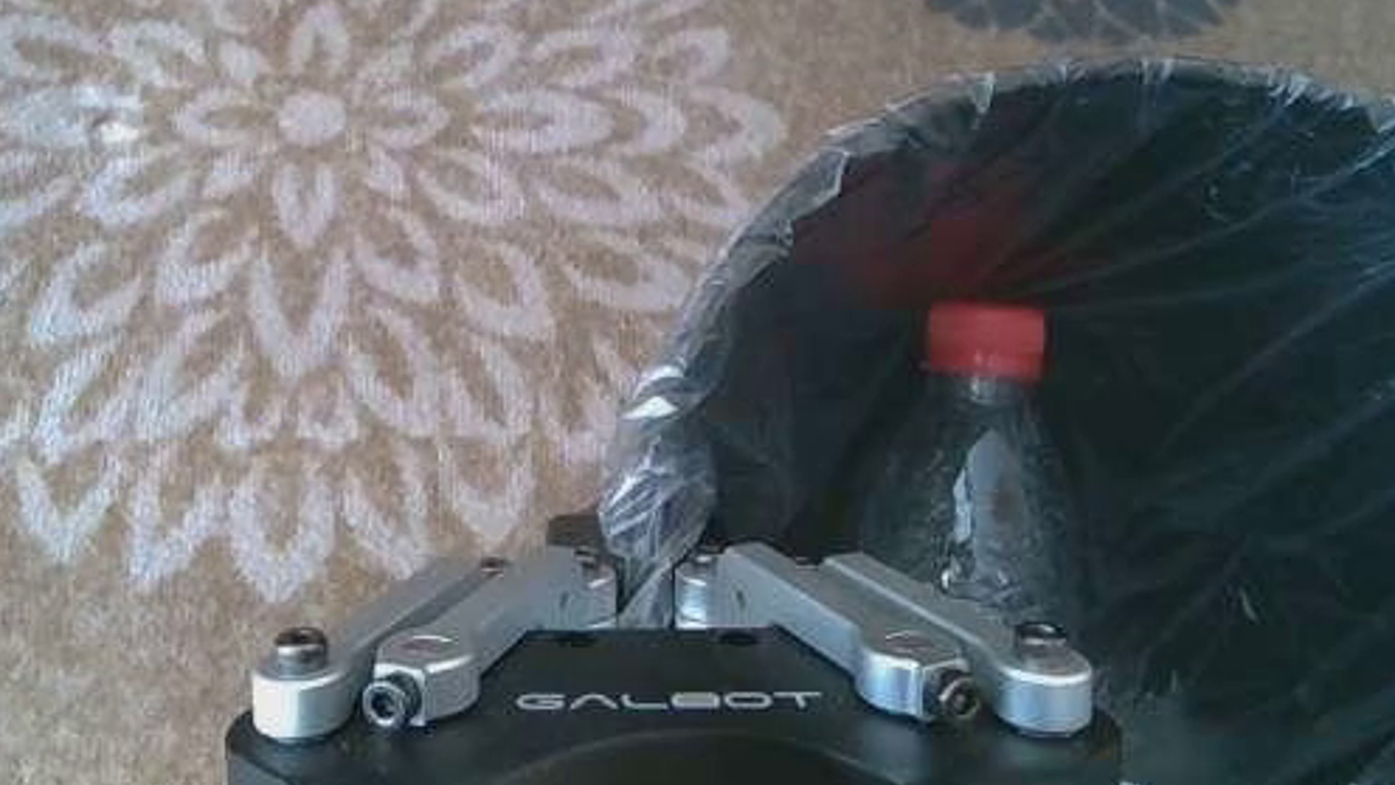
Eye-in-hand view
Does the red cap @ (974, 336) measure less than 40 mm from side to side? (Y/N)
Y.

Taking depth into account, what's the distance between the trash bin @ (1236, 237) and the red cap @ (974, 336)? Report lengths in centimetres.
Approximately 6 cm.

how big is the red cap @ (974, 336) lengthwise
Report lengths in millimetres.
Approximately 24 mm.

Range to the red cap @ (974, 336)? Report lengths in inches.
Approximately 9 in.

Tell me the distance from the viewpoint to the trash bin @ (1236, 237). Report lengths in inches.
Approximately 9 in.

